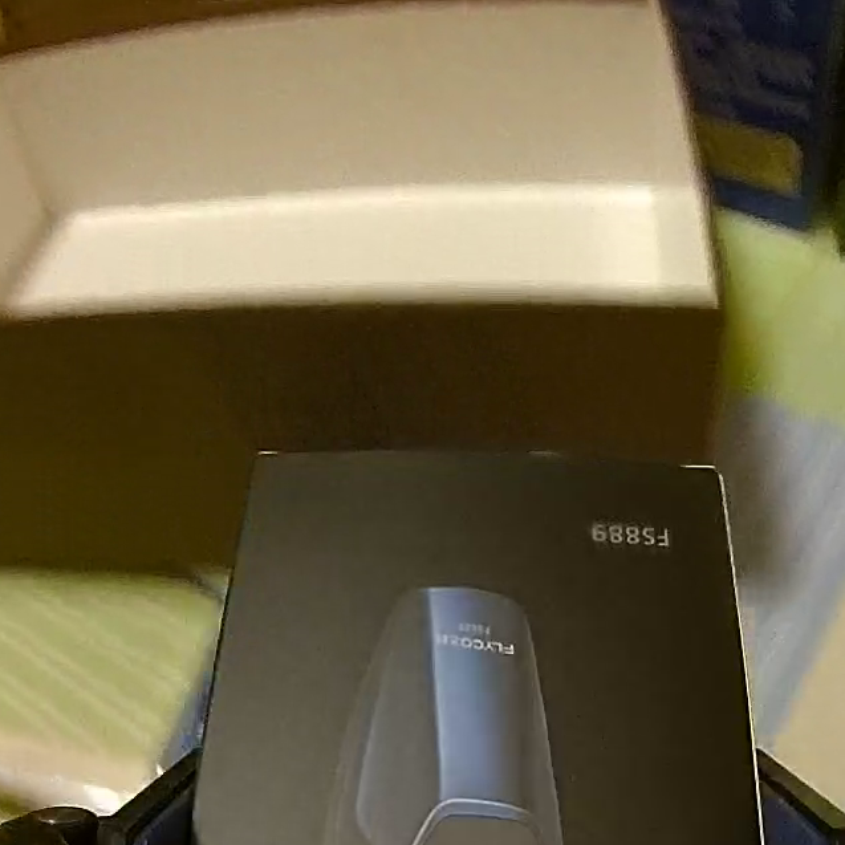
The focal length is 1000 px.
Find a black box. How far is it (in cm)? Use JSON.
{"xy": [475, 811], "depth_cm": 11.0}
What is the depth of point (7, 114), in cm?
44.0
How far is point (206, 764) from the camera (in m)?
0.114
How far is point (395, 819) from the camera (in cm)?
11.0
